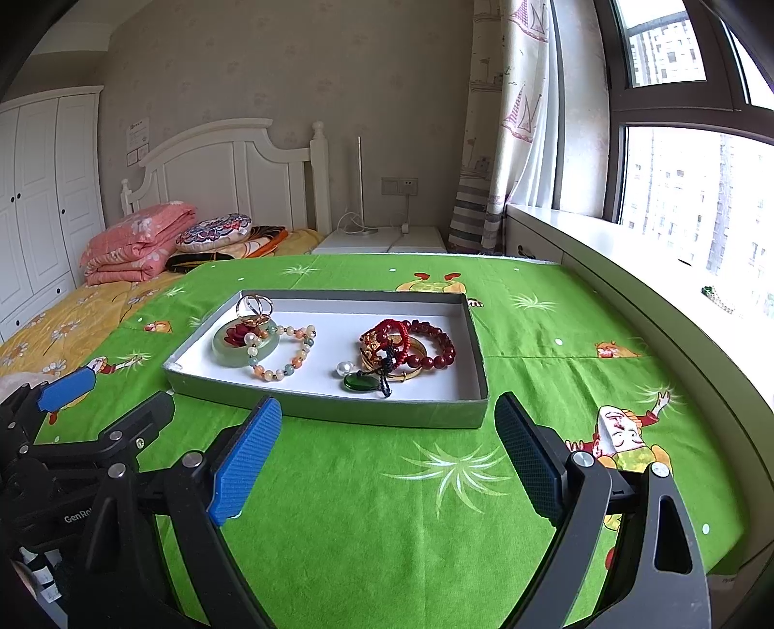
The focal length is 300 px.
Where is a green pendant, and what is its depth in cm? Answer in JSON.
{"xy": [356, 383], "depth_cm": 25.1}
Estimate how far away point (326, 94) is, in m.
1.127
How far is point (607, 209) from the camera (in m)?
0.830
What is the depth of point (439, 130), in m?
1.193
